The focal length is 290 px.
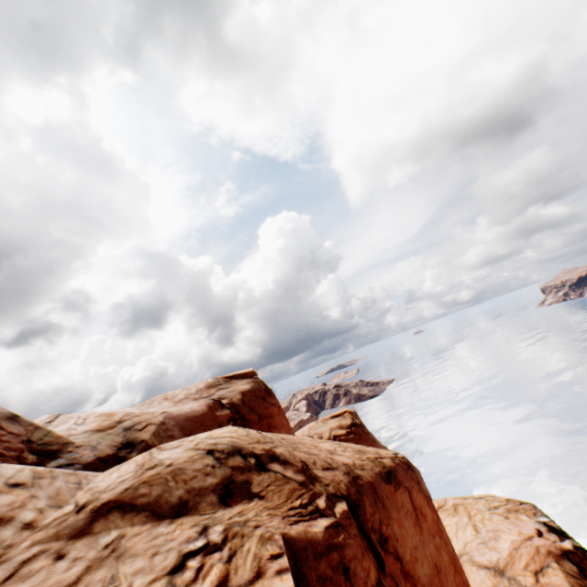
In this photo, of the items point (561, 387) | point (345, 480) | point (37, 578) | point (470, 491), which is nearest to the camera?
point (37, 578)

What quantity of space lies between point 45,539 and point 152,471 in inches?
92.7

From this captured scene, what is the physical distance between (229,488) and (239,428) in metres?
4.57

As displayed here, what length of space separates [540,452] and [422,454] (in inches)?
811

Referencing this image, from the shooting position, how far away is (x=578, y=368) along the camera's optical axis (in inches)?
2844

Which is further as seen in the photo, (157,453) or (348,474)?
(348,474)

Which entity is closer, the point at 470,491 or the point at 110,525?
the point at 110,525

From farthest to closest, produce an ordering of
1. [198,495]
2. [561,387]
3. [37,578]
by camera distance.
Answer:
[561,387], [198,495], [37,578]

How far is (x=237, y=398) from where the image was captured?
17.4 m

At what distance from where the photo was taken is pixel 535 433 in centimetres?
5225

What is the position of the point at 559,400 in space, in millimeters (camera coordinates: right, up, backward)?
(54781, -21969, -60344)

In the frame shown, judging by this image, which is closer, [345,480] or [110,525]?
[110,525]

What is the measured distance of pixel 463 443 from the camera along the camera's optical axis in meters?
58.5

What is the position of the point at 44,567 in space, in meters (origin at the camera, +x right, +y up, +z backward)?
(-4.48, -4.93, -5.29)

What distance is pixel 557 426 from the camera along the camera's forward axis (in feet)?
169

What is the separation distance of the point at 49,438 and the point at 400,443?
7550 cm

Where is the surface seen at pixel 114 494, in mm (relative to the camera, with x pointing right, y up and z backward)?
(-4305, -4834, -7047)

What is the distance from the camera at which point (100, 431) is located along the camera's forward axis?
38.2 feet

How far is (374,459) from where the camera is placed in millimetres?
12352

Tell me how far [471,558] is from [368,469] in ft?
30.9

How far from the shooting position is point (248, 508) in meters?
7.32

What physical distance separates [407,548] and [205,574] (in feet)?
24.9

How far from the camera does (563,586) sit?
12031mm
